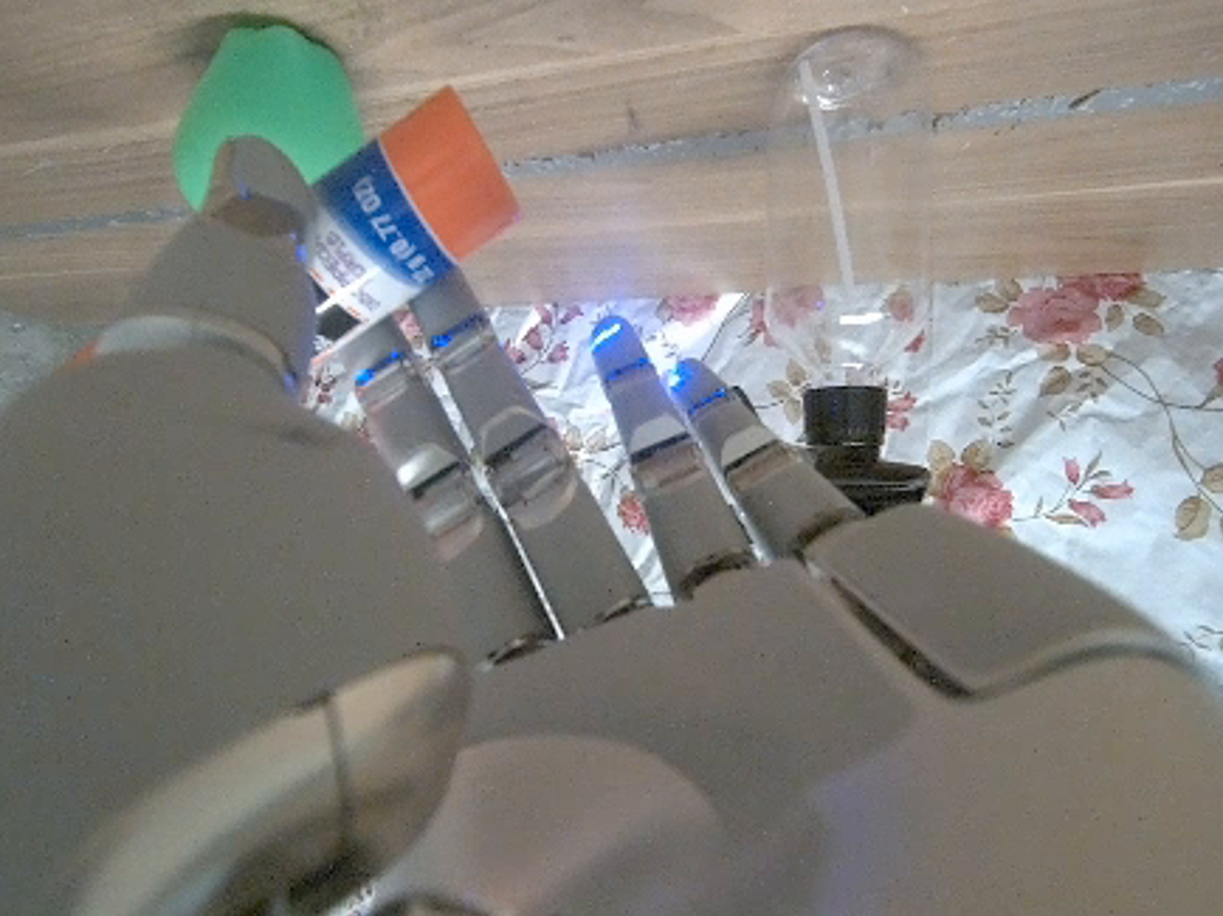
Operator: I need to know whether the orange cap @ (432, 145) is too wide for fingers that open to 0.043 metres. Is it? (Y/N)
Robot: N
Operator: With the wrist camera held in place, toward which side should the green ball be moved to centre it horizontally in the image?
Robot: right
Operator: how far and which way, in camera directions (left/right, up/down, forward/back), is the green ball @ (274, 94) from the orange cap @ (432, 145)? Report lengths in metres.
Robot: left: 0.085 metres, up: 0.064 metres, forward: 0.106 metres
